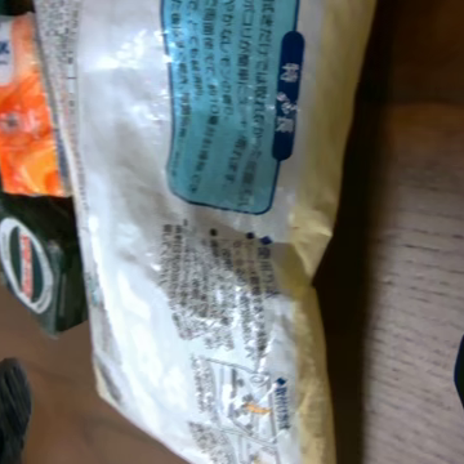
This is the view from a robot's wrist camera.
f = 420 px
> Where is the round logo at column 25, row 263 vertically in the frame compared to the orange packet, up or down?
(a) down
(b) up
a
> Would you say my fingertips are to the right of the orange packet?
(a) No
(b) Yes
b
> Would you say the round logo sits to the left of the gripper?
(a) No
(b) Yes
b
